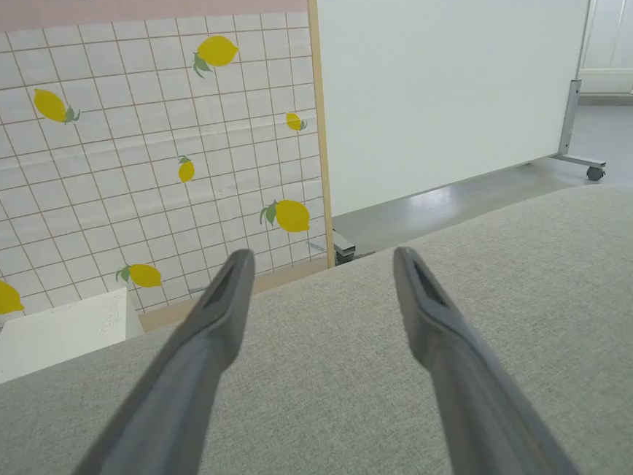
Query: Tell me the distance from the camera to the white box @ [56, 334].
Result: 0.598 meters
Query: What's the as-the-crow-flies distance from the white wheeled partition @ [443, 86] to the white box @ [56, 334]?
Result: 1.148 meters
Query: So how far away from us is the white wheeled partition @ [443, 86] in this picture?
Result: 1.078 meters
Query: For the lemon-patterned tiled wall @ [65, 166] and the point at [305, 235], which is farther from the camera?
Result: the point at [305, 235]
